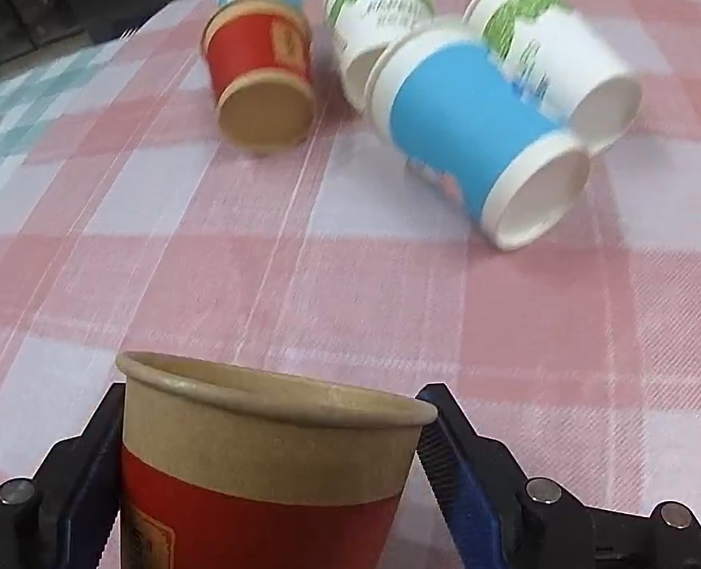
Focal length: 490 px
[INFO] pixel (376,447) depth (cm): 8.5
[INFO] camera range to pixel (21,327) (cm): 23.5
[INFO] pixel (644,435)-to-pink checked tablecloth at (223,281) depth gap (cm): 7.8
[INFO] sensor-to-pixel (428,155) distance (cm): 19.6
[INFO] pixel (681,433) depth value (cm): 14.3
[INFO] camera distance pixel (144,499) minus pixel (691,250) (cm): -10.4
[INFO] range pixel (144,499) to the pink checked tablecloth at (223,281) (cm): 15.3
